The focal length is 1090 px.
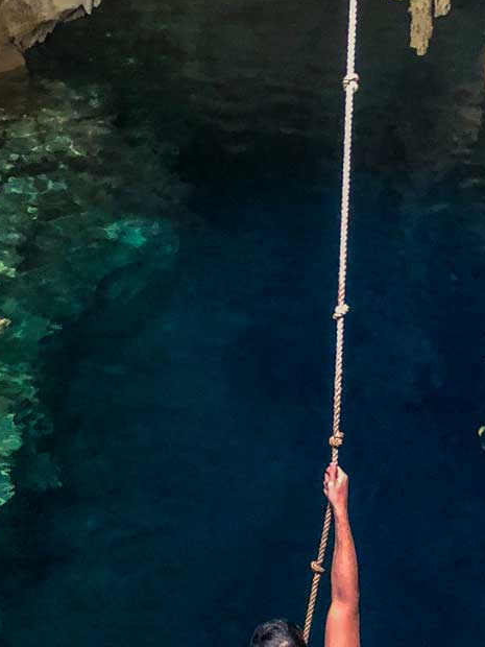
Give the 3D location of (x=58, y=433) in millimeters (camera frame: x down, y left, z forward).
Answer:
(781, 1283, 7732)

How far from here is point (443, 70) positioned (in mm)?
12979

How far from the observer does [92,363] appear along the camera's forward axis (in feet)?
27.6

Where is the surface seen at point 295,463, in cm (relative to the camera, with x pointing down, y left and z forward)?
(96, -37, 739)

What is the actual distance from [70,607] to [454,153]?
6746mm

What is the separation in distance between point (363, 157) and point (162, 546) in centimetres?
567

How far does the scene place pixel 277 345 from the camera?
8580mm

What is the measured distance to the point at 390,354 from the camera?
334 inches

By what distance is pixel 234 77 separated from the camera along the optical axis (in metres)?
12.9

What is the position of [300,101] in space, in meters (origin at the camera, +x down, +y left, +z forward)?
(-2.47, -0.67, 12.35)

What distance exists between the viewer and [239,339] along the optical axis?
866 cm

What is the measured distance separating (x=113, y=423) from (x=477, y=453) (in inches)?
102

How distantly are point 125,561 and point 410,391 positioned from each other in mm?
2598

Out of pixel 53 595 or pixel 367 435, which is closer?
pixel 53 595

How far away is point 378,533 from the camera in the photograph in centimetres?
684

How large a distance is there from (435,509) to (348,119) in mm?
3865

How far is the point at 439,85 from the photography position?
12.6 metres

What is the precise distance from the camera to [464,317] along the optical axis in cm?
882

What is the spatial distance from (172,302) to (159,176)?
2.13m
